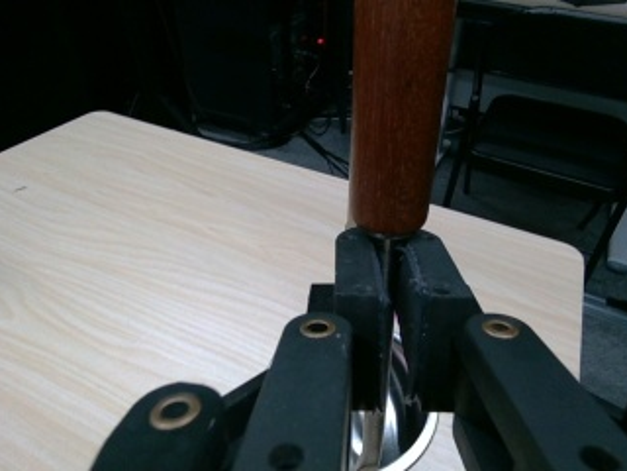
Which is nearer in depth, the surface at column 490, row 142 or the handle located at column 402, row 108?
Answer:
The handle located at column 402, row 108 is the nearer one.
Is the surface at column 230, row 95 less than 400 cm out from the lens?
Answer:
Yes.
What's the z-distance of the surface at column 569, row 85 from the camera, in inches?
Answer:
Around 37.8 in.
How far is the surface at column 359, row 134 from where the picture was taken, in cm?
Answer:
Looks like 8.7 cm.
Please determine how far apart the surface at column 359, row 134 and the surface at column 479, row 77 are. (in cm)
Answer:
Roughly 115.2 cm.
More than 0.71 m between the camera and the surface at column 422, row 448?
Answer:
No.
